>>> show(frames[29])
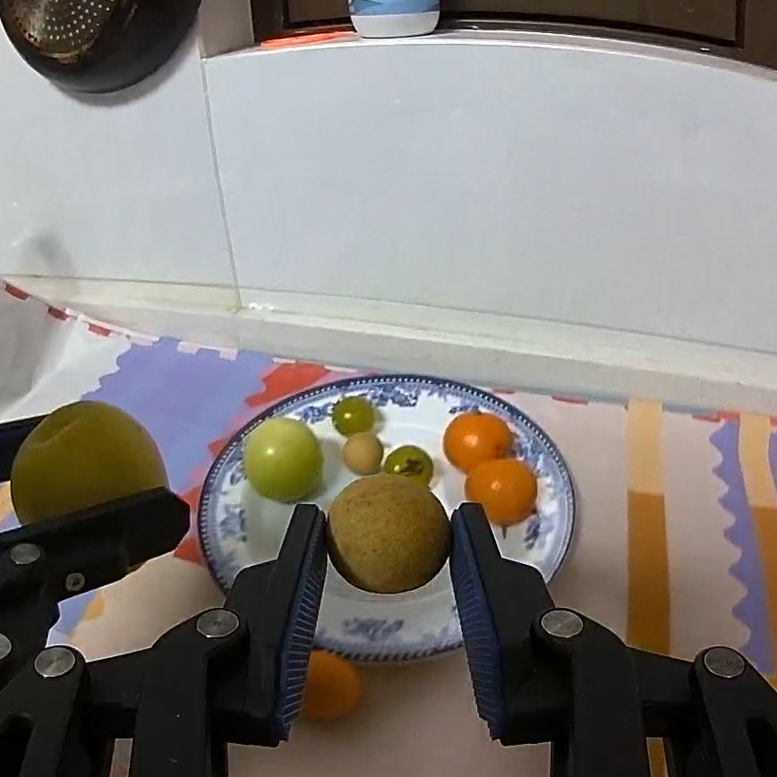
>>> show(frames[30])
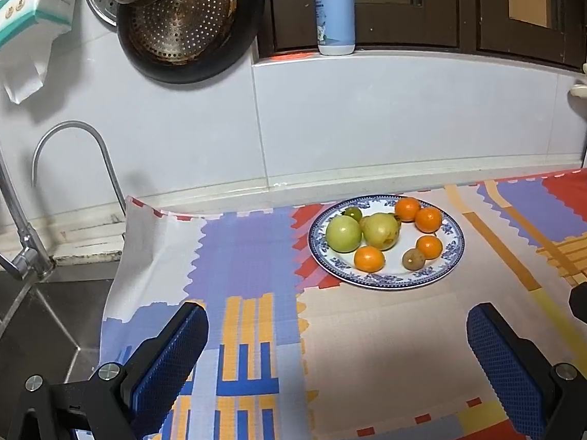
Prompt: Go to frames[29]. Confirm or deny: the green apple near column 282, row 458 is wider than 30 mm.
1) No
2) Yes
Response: 2

